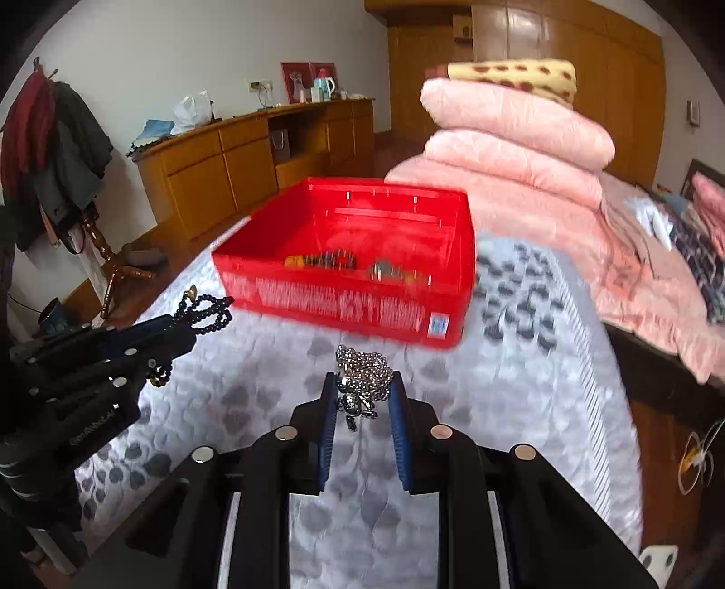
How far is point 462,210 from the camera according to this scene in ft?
1.13

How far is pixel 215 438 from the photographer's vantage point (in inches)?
7.10

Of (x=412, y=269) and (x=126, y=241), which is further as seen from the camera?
(x=126, y=241)

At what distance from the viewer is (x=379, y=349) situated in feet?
0.79

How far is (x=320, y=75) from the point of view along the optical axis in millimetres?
2020

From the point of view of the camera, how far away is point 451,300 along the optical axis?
0.20 m

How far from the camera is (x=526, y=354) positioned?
22.6 centimetres

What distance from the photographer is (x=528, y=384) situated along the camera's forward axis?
0.663 feet

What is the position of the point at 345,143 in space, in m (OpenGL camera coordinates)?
(-0.152, 1.496, -2.212)

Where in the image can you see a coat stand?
(54, 150)

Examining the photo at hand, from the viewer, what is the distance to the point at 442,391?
0.21 meters

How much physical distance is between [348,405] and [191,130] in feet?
5.58

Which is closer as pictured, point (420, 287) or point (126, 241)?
point (420, 287)

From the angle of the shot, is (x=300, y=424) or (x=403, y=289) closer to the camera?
(x=300, y=424)

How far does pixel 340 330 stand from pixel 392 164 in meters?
2.56

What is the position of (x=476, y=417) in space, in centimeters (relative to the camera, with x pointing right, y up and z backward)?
(8.7, -8.3, -18.8)

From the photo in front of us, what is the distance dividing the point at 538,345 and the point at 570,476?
0.13 meters

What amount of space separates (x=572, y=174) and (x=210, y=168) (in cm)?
170.3
